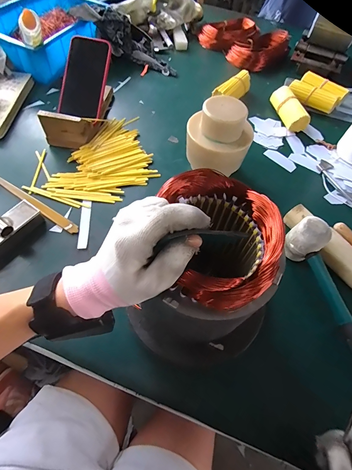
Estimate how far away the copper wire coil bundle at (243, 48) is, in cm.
80.1
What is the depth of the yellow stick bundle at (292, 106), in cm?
61.7
